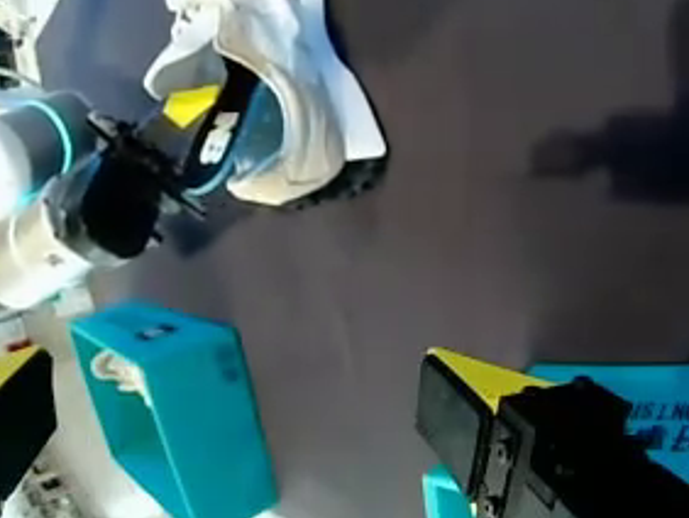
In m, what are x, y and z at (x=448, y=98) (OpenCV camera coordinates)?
(0.077, -0.111, 0.355)

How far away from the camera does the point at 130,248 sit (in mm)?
378

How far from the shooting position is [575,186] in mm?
311

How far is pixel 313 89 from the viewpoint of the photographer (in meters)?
0.385

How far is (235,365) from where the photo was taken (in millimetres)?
667

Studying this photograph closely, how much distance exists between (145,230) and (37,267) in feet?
0.491

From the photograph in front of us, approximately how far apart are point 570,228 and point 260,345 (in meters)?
0.419

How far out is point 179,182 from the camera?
393 mm

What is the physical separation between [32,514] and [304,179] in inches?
364.57

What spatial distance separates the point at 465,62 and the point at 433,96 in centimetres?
3.8

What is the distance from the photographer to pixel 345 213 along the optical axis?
463mm

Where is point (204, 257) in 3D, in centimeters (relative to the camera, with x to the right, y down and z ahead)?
(-18.6, 0.0, 67.2)

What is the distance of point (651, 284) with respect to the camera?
292 millimetres

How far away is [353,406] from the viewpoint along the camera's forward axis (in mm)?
537

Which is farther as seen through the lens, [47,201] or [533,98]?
[47,201]

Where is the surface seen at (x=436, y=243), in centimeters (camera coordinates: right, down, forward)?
(7.2, -1.1, 40.5)

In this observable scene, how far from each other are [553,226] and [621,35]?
0.430ft

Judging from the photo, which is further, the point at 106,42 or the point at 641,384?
the point at 106,42

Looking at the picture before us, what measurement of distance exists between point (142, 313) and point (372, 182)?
0.532 meters

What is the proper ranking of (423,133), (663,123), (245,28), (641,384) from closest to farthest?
(663,123) < (641,384) < (245,28) < (423,133)

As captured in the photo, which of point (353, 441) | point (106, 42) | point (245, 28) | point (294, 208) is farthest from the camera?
point (106, 42)

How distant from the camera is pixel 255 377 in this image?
664 millimetres

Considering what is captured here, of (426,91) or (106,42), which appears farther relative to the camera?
(106,42)
